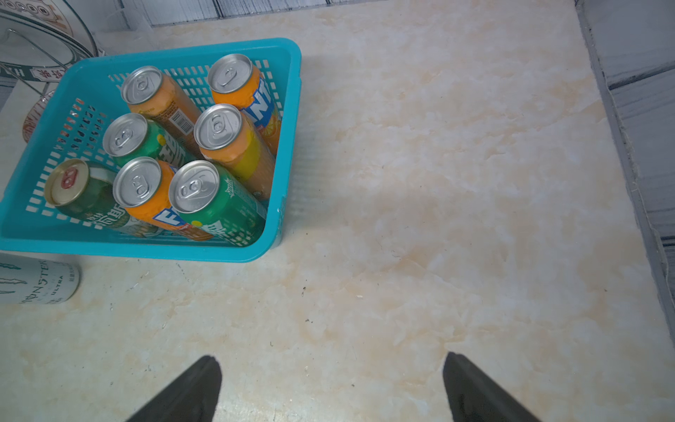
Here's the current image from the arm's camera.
how much left or right till im lined up with the teal basket at (146, 253)
(1) left by 18.7 centimeters (2) right by 18.7 centimeters
Answer: 1
how much left or right till im lined up with the gold-topped green can at (69, 182)
(1) left by 29.3 centimeters (2) right by 29.3 centimeters
Answer: 1
Tell me whether the jaws would still fall short of the teal basket at (146, 253) once pushed 20 centimeters along their axis.
(1) No (2) Yes
Answer: 1
What's the distance from my viewpoint to the gold-topped green can at (69, 182)?
(1) 50.4 centimeters (2) 13.4 centimeters (3) 26.0 centimeters
Answer: 3
